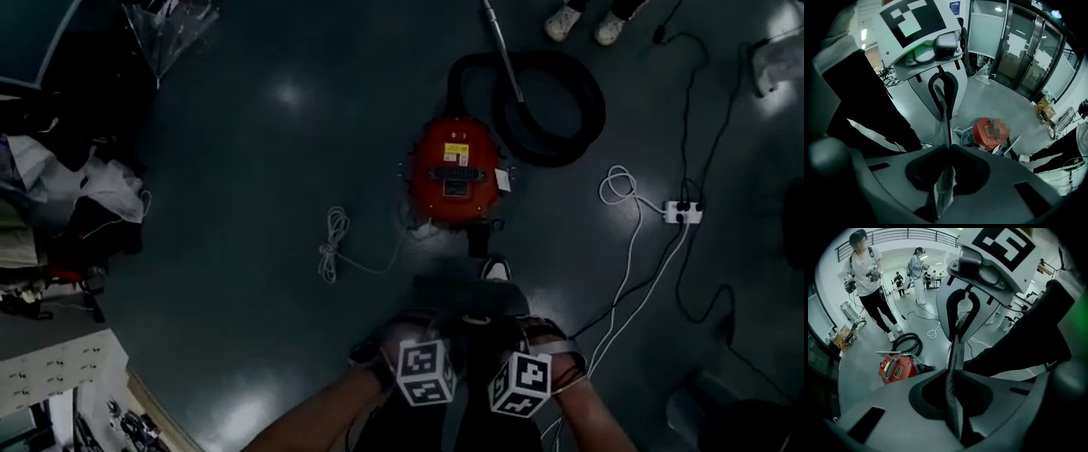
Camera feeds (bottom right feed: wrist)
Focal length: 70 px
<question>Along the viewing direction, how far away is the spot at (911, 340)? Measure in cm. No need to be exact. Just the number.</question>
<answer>96</answer>
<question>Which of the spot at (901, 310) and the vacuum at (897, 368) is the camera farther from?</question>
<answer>spot at (901, 310)</answer>
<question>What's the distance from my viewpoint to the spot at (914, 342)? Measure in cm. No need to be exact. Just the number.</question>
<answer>95</answer>
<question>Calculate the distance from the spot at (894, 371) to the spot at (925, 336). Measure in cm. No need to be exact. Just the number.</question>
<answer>81</answer>
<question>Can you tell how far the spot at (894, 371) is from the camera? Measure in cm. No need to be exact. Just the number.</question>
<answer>28</answer>
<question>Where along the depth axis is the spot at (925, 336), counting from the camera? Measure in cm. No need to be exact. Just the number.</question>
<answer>105</answer>
